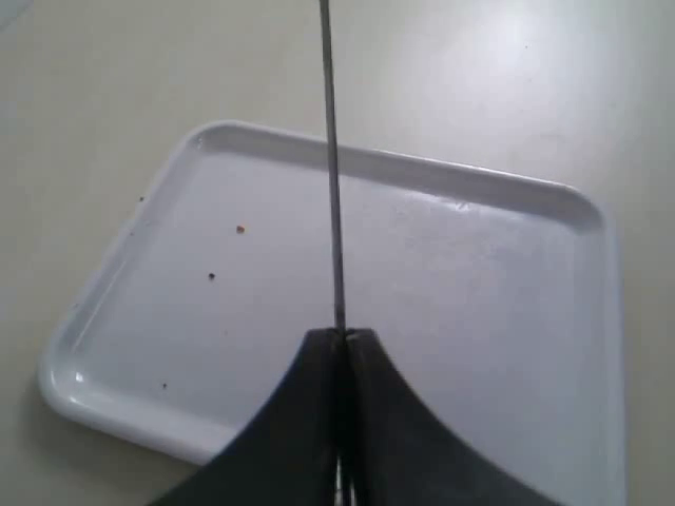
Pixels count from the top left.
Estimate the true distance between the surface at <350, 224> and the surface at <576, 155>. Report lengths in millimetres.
151

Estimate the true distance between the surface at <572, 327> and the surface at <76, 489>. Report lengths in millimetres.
235

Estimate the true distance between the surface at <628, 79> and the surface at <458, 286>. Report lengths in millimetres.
217

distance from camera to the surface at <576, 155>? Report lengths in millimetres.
327

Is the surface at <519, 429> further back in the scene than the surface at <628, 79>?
No

